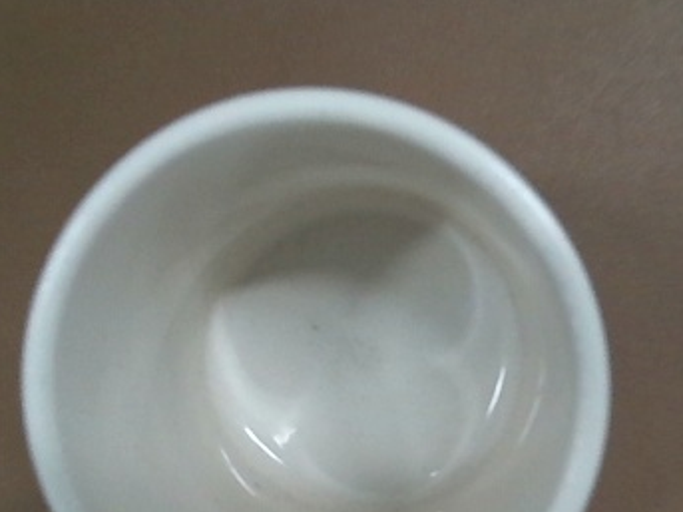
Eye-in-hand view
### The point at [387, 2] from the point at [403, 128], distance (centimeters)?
3.3

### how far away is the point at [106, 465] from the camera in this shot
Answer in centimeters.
17.0

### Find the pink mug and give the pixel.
not in view

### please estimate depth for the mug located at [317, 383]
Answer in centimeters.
19.6

